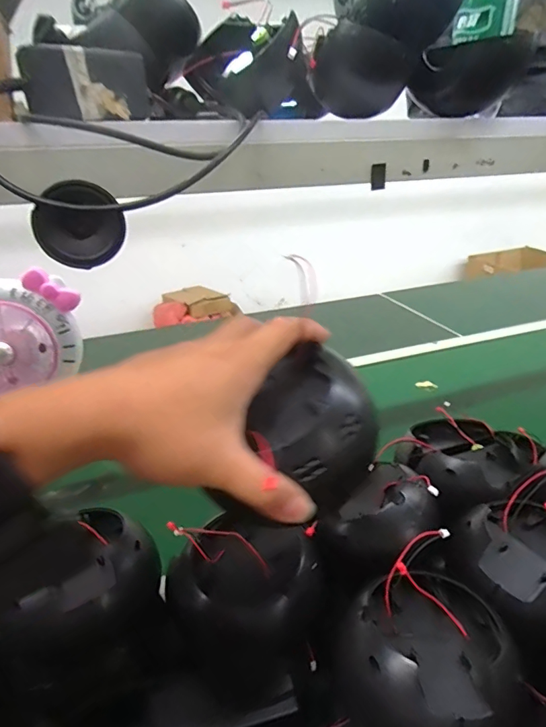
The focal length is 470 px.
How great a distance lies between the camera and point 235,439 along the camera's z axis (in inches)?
10.17

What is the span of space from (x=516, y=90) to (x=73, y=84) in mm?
484

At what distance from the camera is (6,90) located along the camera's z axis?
36.7 centimetres

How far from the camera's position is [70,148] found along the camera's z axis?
1.193 feet

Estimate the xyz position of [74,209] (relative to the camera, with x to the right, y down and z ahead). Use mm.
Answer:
(-145, -113, 344)

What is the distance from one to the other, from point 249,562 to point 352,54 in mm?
476

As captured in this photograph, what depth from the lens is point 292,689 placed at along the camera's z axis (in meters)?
0.415

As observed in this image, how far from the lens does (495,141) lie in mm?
494

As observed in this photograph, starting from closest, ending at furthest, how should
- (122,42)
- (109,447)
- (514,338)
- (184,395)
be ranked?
(109,447)
(184,395)
(122,42)
(514,338)

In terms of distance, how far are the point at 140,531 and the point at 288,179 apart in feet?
1.151

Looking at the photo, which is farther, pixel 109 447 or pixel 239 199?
pixel 239 199

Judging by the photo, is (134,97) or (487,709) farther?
(134,97)

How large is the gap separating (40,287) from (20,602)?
2.227 ft

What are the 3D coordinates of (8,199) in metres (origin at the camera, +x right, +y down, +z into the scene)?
(-0.202, -0.125, 0.358)

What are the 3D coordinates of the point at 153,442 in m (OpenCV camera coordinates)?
(-0.062, 0.041, 0.243)

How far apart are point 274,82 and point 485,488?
17.49 inches

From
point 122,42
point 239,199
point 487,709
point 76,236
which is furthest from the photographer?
point 239,199

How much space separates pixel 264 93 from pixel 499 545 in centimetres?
46.3

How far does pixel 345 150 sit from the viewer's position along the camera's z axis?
1.439ft

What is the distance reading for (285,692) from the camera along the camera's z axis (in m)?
0.411

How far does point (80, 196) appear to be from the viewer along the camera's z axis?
0.353 meters

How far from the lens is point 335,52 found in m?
0.450
